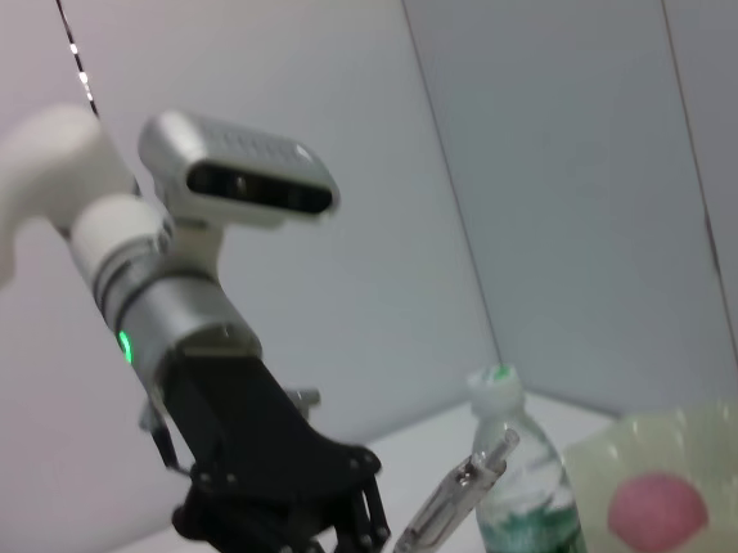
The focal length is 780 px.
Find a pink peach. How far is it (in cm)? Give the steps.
Location: (656, 509)
Endpoints: (625, 542), (686, 481)
Size in the image = sqrt((686 - 625)^2 + (542 - 481)^2) = 86 px
Real size: about 6.1 cm
Depth = focal length * real size / size in the image = 780 * 6.1 / 86 = 55.3 cm
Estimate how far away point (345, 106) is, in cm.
91.7
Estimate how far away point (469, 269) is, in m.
0.998
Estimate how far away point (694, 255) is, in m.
0.657
